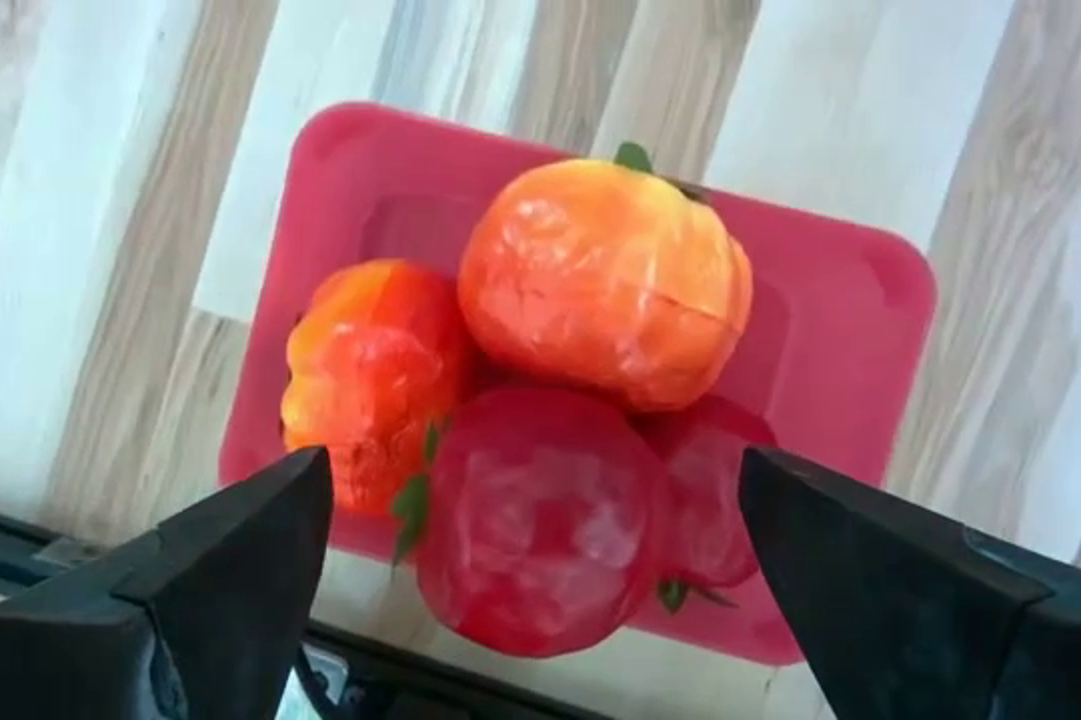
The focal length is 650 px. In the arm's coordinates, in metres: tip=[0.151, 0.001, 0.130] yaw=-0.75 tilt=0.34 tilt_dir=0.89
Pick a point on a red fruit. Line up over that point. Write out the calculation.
Red fruit: pixel (539, 549)
Where the gripper would land: (527, 455)
Gap right in the picture ≈ 0.003 m
Gap up in the picture ≈ -0.019 m
Picture right, in the arm's axes = (cos(yaw), sin(yaw)) = (cos(-0.75), sin(-0.75)) = (0.732, -0.682)
Picture up, in the arm's axes = (-sin(yaw), cos(yaw)) = (0.682, 0.732)
Move = gap right × picture right + gap up × picture up = 0.003 × (0.732, -0.682) + (-0.019) × (0.682, 0.732) = (-0.011, -0.016) m
Goal = tip + move = (0.151, 0.001) + (-0.011, -0.016) = (0.140, -0.015) m
Distance to move = √((-0.011)² + (-0.016)²) = 0.019 m
Lined up before the move (within 0.02 m)? 0.019 < 0.02, so yes
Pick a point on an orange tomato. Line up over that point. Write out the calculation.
Orange tomato: pixel (605, 267)
Where the gripper would land: (527, 455)
Gap right in the picture ≈ 0.020 m
Gap up in the picture ≈ 0.043 m
Picture right, in the arm's axes = (cos(yaw), sin(yaw)) = (cos(-0.75), sin(-0.75)) = (0.732, -0.682)
Picture up, in the arm's axes = (-sin(yaw), cos(yaw)) = (0.682, 0.732)
Move = gap right × picture right + gap up × picture up = 0.020 × (0.732, -0.682) + 0.043 × (0.682, 0.732) = (0.044, 0.018) m
Goal = tip + move = (0.151, 0.001) + (0.044, 0.018) = (0.195, 0.019) m
Distance to move = √(0.044² + 0.018²) = 0.048 m
Lined up before the move (within 0.02 m)? 0.048 ≥ 0.02, so no
